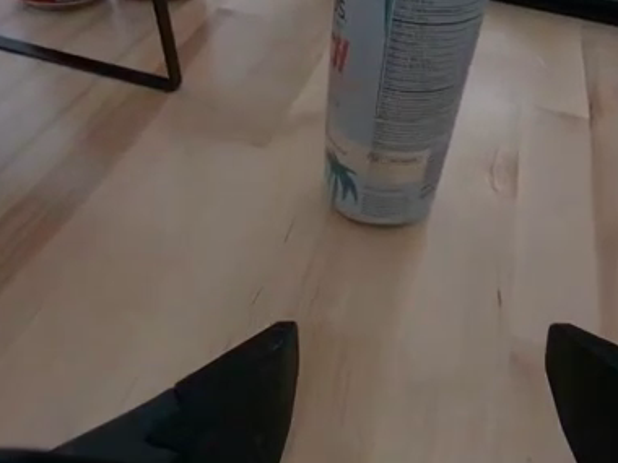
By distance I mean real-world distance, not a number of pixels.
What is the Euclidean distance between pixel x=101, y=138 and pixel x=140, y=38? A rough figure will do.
4 inches
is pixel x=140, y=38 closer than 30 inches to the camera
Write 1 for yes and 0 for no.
1
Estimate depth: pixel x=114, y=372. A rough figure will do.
8 inches
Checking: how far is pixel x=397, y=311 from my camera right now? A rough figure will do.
9 inches
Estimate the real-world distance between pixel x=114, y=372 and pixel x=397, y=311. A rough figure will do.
4 inches
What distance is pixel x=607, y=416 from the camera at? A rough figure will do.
3 inches
